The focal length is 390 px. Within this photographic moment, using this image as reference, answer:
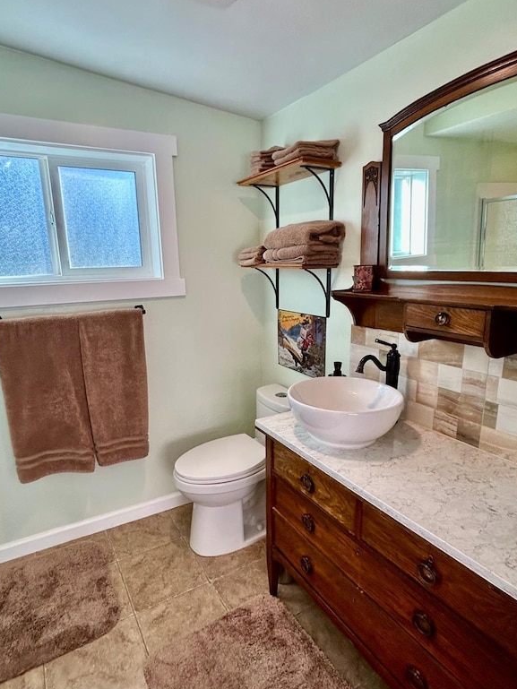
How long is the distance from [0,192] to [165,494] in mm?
1778

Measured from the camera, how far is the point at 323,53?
1.56 meters

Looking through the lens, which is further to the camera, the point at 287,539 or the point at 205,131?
the point at 205,131

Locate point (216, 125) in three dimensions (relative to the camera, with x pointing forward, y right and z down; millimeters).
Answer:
(2138, -228, -1173)

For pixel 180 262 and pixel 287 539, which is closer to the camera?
pixel 287 539

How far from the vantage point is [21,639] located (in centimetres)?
148

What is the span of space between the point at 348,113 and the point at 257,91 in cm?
48

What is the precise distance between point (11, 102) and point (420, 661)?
8.06 ft

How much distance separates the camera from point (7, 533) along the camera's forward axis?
6.15ft

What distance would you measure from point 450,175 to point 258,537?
6.07 feet

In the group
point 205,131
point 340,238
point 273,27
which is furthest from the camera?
point 205,131

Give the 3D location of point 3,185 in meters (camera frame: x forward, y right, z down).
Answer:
(1.78, -1.16, -0.72)

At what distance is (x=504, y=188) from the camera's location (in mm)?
1185

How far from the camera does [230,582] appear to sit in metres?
1.75

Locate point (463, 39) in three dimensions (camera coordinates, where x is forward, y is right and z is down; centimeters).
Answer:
(126, 64, -95)

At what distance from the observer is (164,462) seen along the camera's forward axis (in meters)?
2.26

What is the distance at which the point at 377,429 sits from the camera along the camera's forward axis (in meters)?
1.23

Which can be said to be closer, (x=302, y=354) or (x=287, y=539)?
(x=287, y=539)

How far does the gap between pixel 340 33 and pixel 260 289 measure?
1.29 meters

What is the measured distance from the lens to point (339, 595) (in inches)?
50.6

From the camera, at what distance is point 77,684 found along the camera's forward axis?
4.33ft

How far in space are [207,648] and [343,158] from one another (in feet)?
6.78

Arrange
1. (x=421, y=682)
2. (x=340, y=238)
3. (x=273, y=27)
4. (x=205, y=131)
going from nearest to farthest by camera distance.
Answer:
(x=421, y=682), (x=273, y=27), (x=340, y=238), (x=205, y=131)
